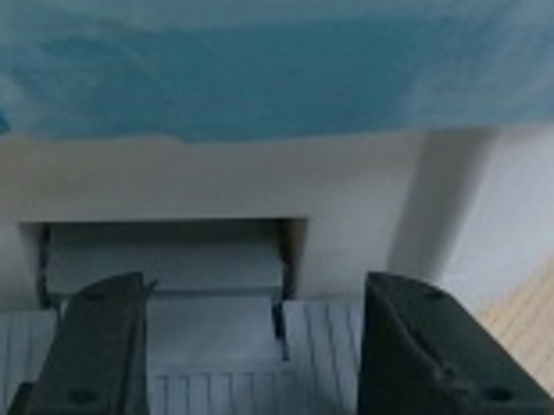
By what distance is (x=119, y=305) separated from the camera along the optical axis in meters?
0.086

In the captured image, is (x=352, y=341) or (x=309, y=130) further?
(x=352, y=341)

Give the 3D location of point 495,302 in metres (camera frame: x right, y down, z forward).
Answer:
(0.039, 0.018, 0.144)

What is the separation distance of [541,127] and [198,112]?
0.044 metres

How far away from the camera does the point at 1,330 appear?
0.100 meters

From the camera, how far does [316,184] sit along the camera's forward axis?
10.6cm

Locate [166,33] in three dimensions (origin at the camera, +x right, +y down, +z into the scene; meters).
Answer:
(-0.010, -0.015, 0.068)

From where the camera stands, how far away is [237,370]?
10.0cm

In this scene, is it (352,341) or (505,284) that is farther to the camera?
(505,284)

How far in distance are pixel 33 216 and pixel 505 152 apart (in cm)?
6.0

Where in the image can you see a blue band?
(226, 55)

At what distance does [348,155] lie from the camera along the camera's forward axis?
0.335 feet

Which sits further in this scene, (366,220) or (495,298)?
(495,298)

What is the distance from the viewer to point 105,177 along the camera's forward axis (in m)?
0.099

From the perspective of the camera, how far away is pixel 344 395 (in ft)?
0.330

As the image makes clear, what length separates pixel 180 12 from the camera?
66mm

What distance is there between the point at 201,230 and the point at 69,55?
4.1 centimetres

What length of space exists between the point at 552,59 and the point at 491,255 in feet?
0.161
